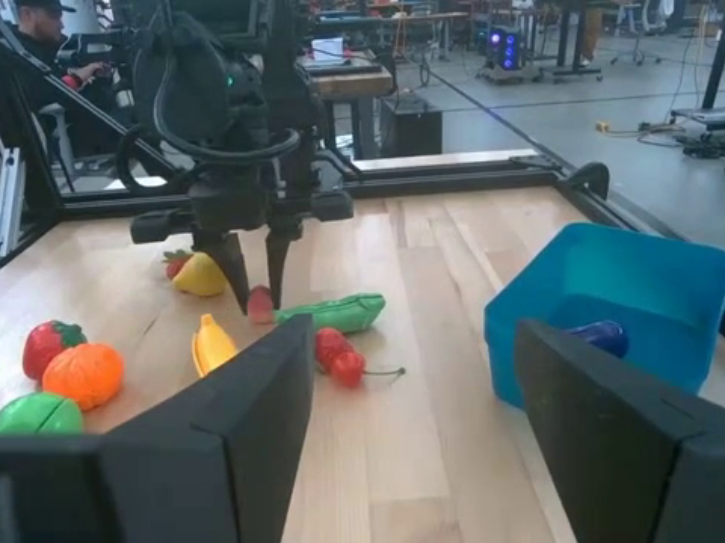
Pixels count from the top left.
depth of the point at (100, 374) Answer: Approx. 0.357m.
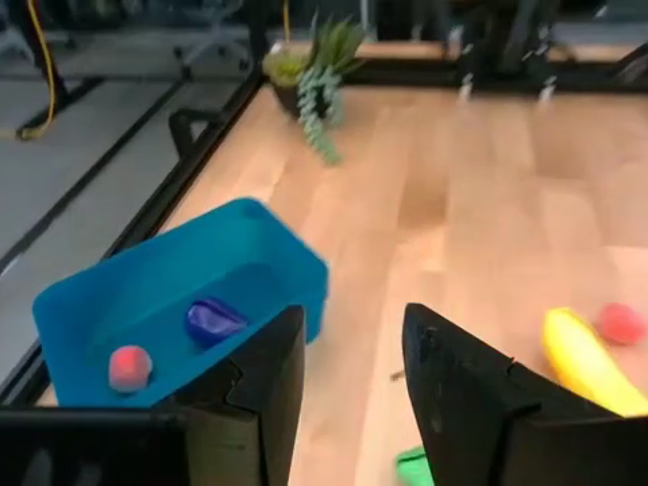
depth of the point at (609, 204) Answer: Approx. 0.433m.
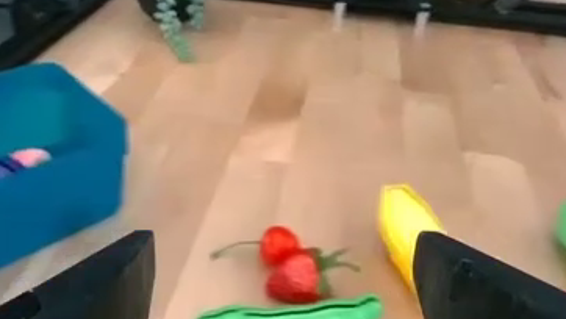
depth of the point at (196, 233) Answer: Approx. 0.329m.
